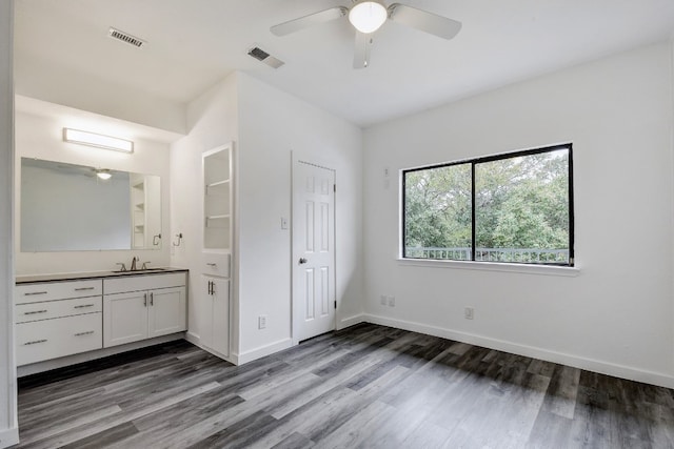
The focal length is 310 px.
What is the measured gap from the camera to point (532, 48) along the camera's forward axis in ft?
8.38

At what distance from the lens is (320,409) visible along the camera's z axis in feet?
7.06

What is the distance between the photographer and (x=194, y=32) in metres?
2.36

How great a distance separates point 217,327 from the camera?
10.2 feet

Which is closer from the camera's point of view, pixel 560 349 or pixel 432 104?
pixel 560 349

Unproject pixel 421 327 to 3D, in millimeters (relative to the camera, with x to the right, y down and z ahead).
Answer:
(1038, 1264, 3795)

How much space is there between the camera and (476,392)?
7.80 feet

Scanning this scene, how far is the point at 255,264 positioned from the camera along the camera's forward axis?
305 centimetres

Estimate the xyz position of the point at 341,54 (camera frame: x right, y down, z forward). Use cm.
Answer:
(4, -146, 265)

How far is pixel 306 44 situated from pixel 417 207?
235 centimetres

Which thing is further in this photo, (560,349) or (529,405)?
(560,349)

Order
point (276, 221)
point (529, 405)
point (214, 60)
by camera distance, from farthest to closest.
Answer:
point (276, 221) > point (214, 60) > point (529, 405)

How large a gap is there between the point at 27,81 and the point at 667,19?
197 inches

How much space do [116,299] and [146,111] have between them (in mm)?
1989

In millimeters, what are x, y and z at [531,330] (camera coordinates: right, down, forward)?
(1899, 1040, 3029)

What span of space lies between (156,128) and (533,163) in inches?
159

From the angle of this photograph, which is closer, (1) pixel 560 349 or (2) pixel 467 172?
(1) pixel 560 349

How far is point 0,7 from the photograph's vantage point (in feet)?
5.58

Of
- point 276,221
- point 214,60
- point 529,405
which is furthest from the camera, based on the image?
point 276,221

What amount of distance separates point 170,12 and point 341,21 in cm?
119

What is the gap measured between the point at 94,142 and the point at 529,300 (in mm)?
4872

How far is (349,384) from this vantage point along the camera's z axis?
2.52 metres

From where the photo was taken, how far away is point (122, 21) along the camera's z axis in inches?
88.0
